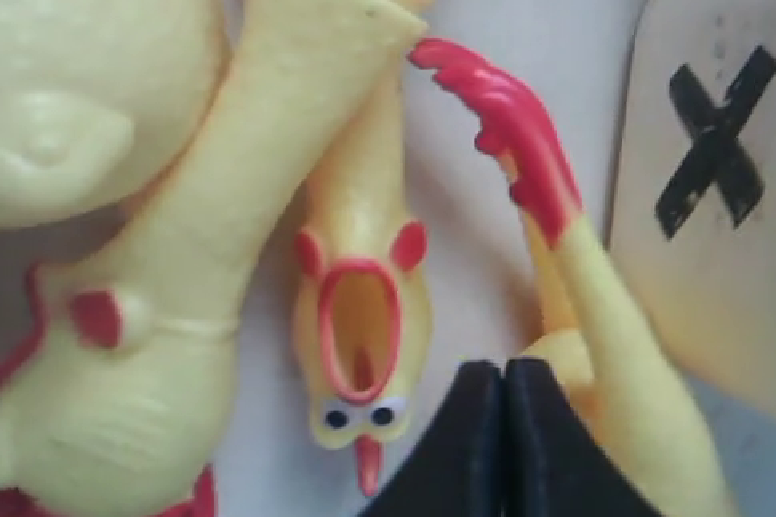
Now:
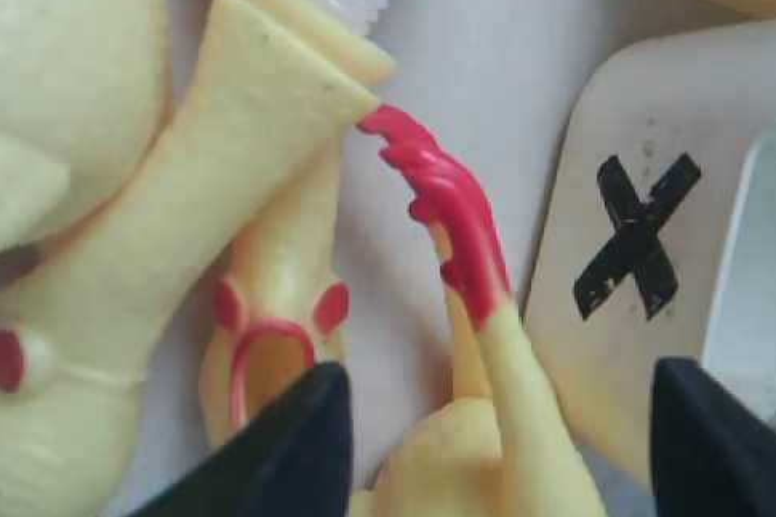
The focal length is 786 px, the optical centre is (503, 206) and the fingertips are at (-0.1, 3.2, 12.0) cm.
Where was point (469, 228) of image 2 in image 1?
[531, 141]
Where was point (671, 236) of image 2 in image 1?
[751, 136]
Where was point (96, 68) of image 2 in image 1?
[143, 18]
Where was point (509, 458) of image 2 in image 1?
[600, 374]
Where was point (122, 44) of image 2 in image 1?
out of view
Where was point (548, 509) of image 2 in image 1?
[640, 419]
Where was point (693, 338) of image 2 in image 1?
out of view
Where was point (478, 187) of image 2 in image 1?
[537, 101]
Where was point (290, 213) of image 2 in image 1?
[357, 156]
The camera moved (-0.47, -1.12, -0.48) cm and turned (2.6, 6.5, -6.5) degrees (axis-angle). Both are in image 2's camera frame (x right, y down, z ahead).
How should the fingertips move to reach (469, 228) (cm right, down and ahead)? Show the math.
Match in image 1: (531, 141)
Lens distortion: small
Without the rotation = (531, 141) rotated by (-2.6, -6.5, 6.5) degrees = (447, 175)
Disparity in y = 175 − 228 = -53 px
Pixels from centre = 175 − 206 = -31 px
Depth = (focal length × move down − pixels from centre × move ahead) / disparity = (786 × (-1.12) − (-31) × (-0.48)) / (-53) = (-880.32 − 14.88) / (-53) = -895.2 / (-53) = 16.9 cm
Right of the camera = (x − centre x) × depth / focal length = (469 − 503) × 16.9 / 786 = -0.7 cm
Down from the camera = (y − centre y) × depth / focal length = (228 − 206) × 16.9 / 786 = 0.5 cm
Offset = (right, down, depth) − fingertips = (-0.7, 0.5, 16.9) − (-0.1, 3.2, 12.0) = (-0.6, -2.7, 4.9) cm
If I closed now, would that point be between the fingertips? no
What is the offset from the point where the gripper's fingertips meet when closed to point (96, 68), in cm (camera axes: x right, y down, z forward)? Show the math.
Match in image 1: (143, 18)
Lens distortion: small
Without the rotation = (143, 18) rotated by (-2.6, -6.5, 6.5) degrees = (57, -1)
Disparity in y = -1 − 68 = -69 px
Pixels from centre = -1 − 206 = -207 px
Depth = (focal length × move down − pixels from centre × move ahead) / disparity = (786 × (-1.12) − (-207) × (-0.48)) / (-69) = (-880.32 − 99.36) / (-69) = -979.68 / (-69) = 14.2 cm
Right of the camera = (x − centre x) × depth / focal length = (96 − 503) × 14.2 / 786 = -7.4 cm
Down from the camera = (y − centre y) × depth / focal length = (68 − 206) × 14.2 / 786 = -2.5 cm
Offset = (right, down, depth) − fingertips = (-7.4, -2.5, 14.2) − (-0.1, 3.2, 12.0) = (-7.3, -5.7, 2.2) cm
If I closed now, would that point be between the fingertips? no
